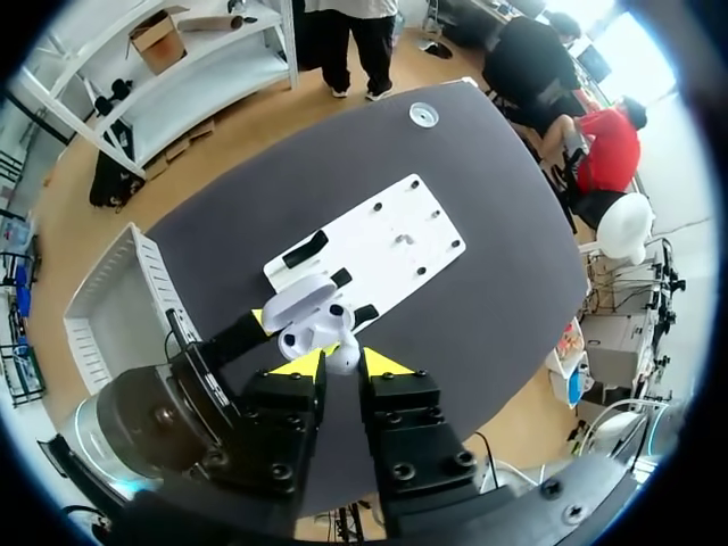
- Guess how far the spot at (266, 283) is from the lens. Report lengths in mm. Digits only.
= 346
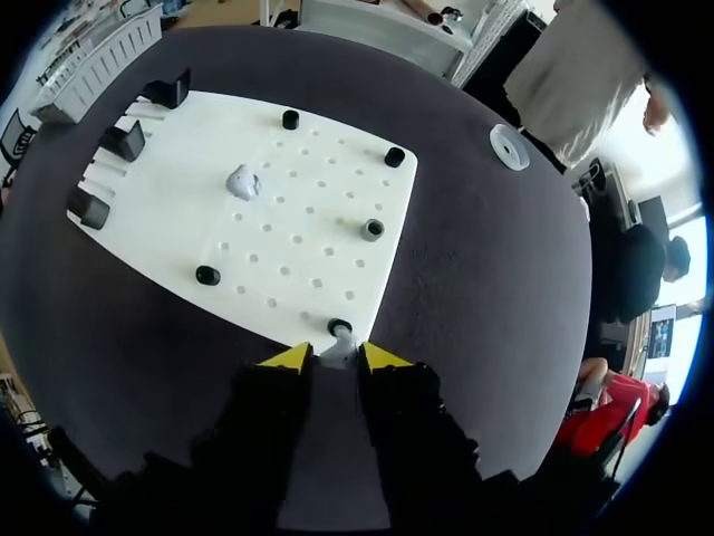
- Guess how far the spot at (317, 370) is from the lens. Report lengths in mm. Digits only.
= 133
